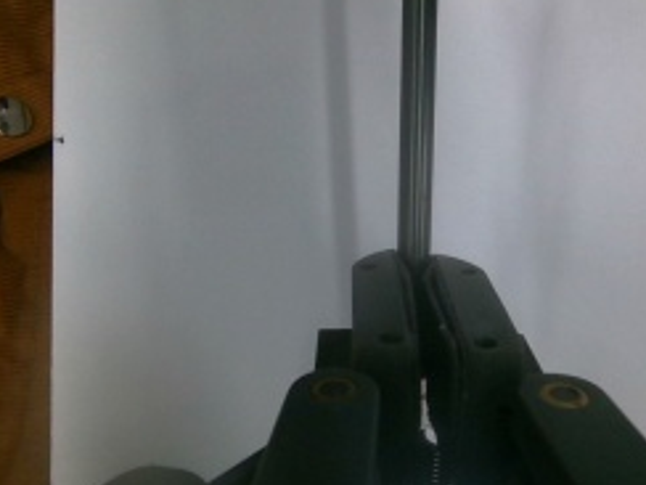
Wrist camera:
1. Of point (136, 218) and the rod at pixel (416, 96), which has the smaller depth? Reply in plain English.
Of point (136, 218) and the rod at pixel (416, 96), nearest the camera position is the rod at pixel (416, 96).
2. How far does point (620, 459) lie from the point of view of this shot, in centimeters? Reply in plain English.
The camera sees point (620, 459) at a depth of 5.4cm.
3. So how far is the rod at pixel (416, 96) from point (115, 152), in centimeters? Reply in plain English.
From the rod at pixel (416, 96) to point (115, 152) it is 10.2cm.
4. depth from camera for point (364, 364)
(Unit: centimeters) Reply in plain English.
The z-distance from the camera to point (364, 364) is 7.4cm.
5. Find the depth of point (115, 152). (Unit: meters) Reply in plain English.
The z-distance from the camera to point (115, 152) is 0.167m.
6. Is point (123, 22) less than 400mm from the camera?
yes
